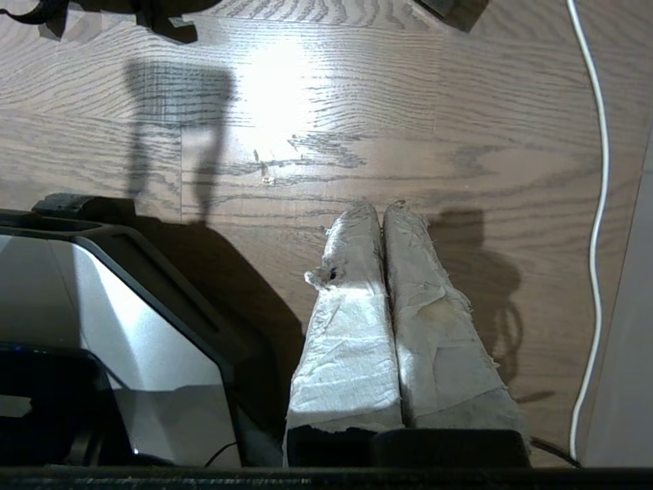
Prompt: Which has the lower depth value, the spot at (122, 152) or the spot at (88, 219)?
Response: spot at (88, 219)

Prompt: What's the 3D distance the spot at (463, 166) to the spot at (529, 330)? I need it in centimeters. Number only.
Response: 26.4

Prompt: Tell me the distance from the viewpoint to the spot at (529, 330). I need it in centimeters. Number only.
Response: 63.3

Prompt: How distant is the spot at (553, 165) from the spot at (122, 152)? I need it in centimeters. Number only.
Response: 57.8

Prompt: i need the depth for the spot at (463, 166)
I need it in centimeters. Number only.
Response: 57.7

